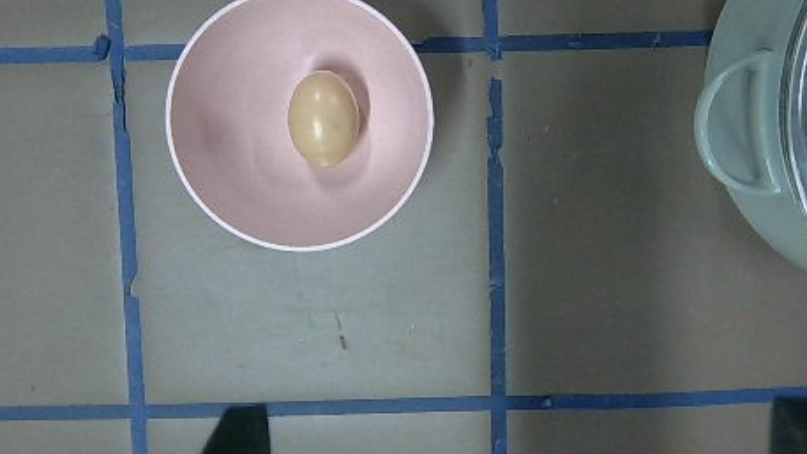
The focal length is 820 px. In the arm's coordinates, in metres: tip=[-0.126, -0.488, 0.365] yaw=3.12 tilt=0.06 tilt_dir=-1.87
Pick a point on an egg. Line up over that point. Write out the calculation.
Egg: at (324, 117)
Going straight down, the gripper lands at: (465, 189)
Gap right in the picture ≈ -0.084 m
Gap up in the picture ≈ 0.050 m
Picture right, in the arm's axes = (cos(yaw), sin(yaw)) = (cos(3.12), sin(3.12)) = (-1.000, 0.022)
Picture up, in the arm's axes = (-sin(yaw), cos(yaw)) = (-0.022, -1.000)
Move = gap right × picture right + gap up × picture up = -0.084 × (-1.000, 0.022) + 0.050 × (-0.022, -1.000) = (0.083, -0.052) m
Goal = tip + move = (-0.126, -0.488) + (0.083, -0.052) = (-0.043, -0.540) m
Length of the move = √(0.083² + (-0.052)²) = 0.098 m
Lined up before moving (within 0.02 m)? 0.098 ≥ 0.02, so no
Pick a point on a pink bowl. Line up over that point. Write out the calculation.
Pink bowl: at (253, 52)
Going straight down, the gripper lands at: (465, 189)
Gap right in the picture ≈ -0.129 m
Gap up in the picture ≈ 0.090 m
Picture right, in the arm's axes = (cos(yaw), sin(yaw)) = (cos(3.12), sin(3.12)) = (-1.000, 0.022)
Picture up, in the arm's axes = (-sin(yaw), cos(yaw)) = (-0.022, -1.000)
Move = gap right × picture right + gap up × picture up = -0.129 × (-1.000, 0.022) + 0.090 × (-0.022, -1.000) = (0.127, -0.093) m
Goal = tip + move = (-0.126, -0.488) + (0.127, -0.093) = (0.001, -0.581) m
Length of the move = √(0.127² + (-0.093)²) = 0.157 m
Lined up before moving (within 0.02 m)? 0.157 ≥ 0.02, so no
